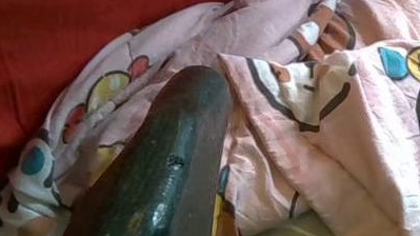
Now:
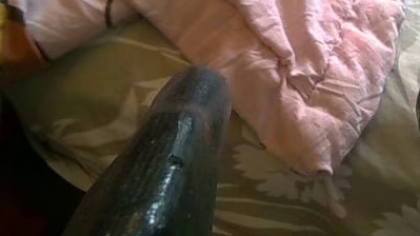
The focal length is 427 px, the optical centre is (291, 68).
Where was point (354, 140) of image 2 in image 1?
out of view
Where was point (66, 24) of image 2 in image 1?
[261, 217]
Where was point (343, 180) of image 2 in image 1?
out of view
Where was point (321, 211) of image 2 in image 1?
out of view
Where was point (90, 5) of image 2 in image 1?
[279, 203]
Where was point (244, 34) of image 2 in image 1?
out of view
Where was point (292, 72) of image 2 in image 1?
out of view
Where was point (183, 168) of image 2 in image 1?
on the gripper
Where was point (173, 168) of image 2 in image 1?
on the gripper
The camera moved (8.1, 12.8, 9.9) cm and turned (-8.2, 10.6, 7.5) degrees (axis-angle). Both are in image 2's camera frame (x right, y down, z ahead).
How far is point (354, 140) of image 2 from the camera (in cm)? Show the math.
Match in image 1: out of view, so can't triangulate
Depth by eye ≈ 30.6 cm
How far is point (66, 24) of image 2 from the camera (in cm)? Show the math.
Match in image 1: (261, 217)
Lens distortion: small
With the camera's turn undone = (261, 217) rotated by (8.2, -10.6, -7.5) degrees = (198, 162)
Parallax in y = 162 − 24 = 138 px
Pixels from centre = 162 − 68 = 94 px
Depth = (focal length × move down − pixels from centre × move ahead) ÷ parallax = (427 × 12.8 − 94 × 9.9) ÷ 138 = (5465.6 − 930.6) ÷ 138 = 4535 ÷ 138 = 32.9 cm
